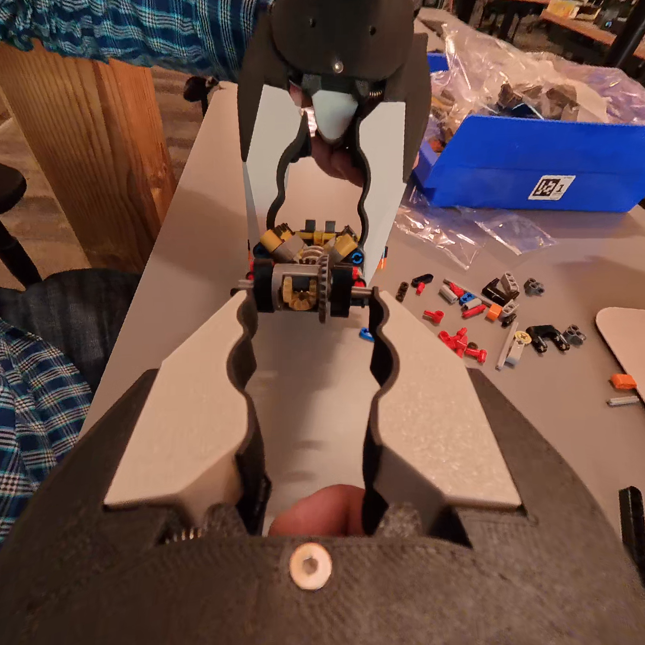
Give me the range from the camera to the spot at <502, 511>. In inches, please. Approximately 2.4 inches.
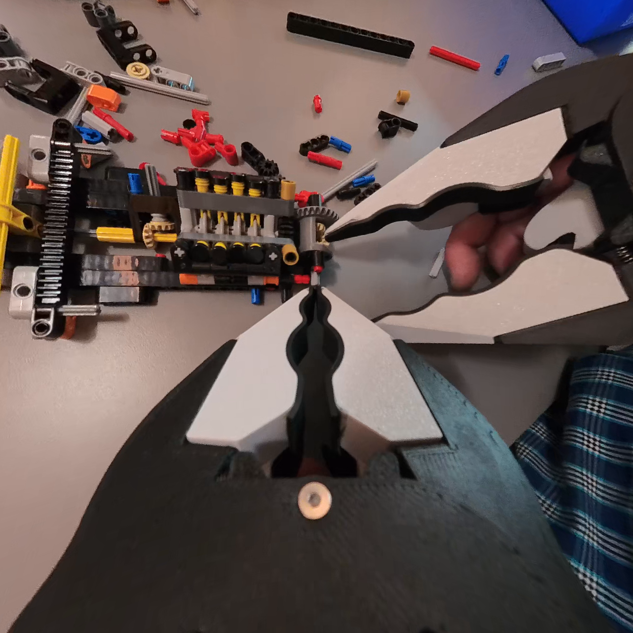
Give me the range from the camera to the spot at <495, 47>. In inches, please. Approximately 9.8 inches.
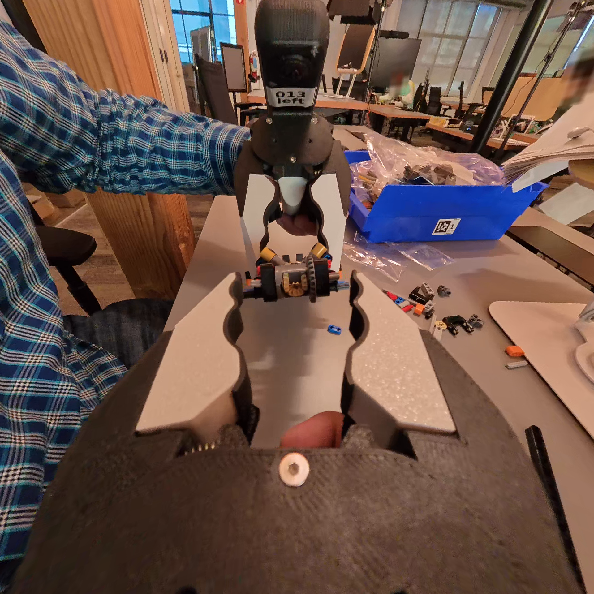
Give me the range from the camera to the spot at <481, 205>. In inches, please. Approximately 15.9 inches.
